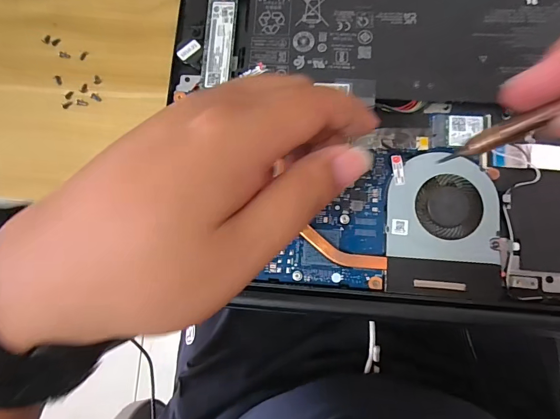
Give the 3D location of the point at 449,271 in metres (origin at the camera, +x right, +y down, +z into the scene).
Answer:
(0.109, 0.039, 0.236)

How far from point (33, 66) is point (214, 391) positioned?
0.326 meters

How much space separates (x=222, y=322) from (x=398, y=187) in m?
0.237

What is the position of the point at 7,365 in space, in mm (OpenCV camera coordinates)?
(-84, 48, 115)

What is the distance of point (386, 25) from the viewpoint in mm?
248

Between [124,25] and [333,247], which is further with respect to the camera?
[124,25]

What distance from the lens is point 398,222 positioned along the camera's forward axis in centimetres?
23.9

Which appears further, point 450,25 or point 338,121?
point 450,25

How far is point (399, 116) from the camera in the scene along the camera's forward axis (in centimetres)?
24.5

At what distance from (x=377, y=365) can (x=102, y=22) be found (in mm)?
390

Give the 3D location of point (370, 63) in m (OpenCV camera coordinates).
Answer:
(0.063, -0.102, 0.247)

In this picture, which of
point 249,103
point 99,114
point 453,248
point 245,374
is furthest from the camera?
point 245,374

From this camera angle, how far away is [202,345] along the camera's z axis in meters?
0.381

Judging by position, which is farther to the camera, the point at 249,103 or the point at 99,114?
the point at 99,114

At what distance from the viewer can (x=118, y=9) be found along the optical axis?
27.3cm

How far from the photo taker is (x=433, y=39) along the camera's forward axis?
244mm

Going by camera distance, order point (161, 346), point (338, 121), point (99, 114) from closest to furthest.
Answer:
point (338, 121) < point (99, 114) < point (161, 346)

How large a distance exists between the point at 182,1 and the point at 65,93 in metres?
0.112

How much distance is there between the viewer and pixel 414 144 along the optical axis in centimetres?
24.4

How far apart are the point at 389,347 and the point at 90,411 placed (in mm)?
368

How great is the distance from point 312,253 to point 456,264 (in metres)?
0.092

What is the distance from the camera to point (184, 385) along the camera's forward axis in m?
0.372

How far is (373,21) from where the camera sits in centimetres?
24.9
